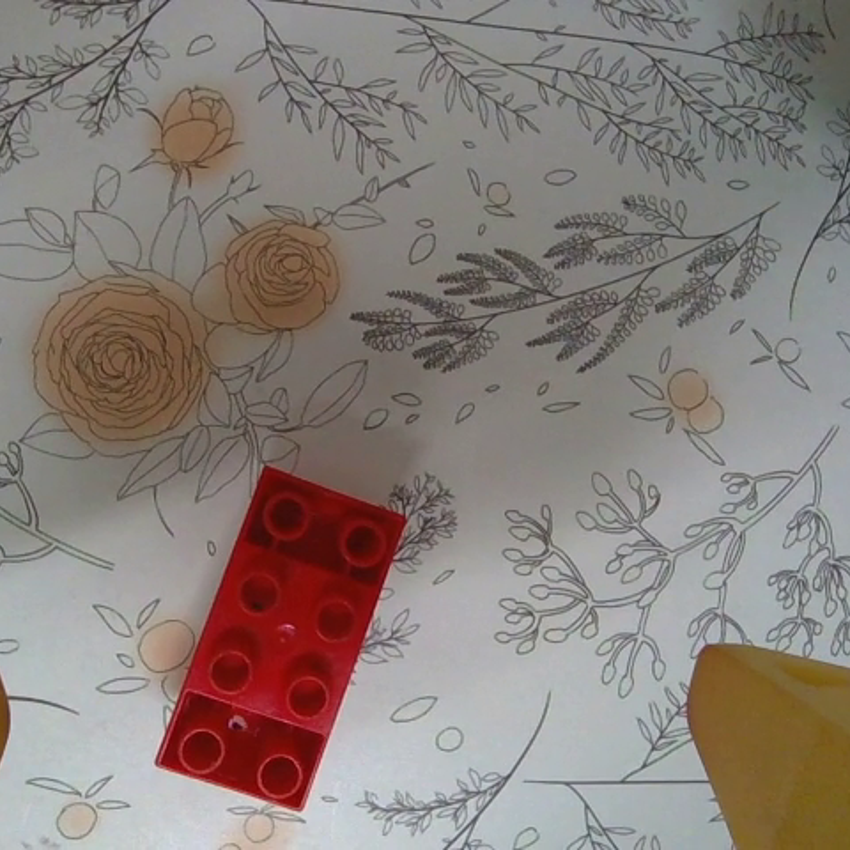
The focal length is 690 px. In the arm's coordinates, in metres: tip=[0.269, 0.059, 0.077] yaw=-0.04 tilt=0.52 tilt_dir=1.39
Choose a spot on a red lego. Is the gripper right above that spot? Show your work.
Red lego: pixel (284, 638)
Where the gripper would land: (330, 622)
Error right in the picture ≈ -0.009 m
Error up in the picture ≈ -0.003 m
Picture right, in the arm's axes = (cos(yaw), sin(yaw)) = (cos(-0.04), sin(-0.04)) = (0.999, -0.040)
Picture up, in the arm's axes = (-sin(yaw), cos(yaw)) = (0.040, 0.999)
Move = error right · picture right + error up · picture up = -0.009 · (0.999, -0.040) + (-0.003) · (0.040, 0.999) = (-0.009, -0.003) m
Goal = tip + move = (0.269, 0.059) + (-0.009, -0.003) = (0.260, 0.056) m
Length of the move = √((-0.009)² + (-0.003)²) = 0.009 m
Lined up (within 0.02 m)? 0.009 < 0.02, so yes
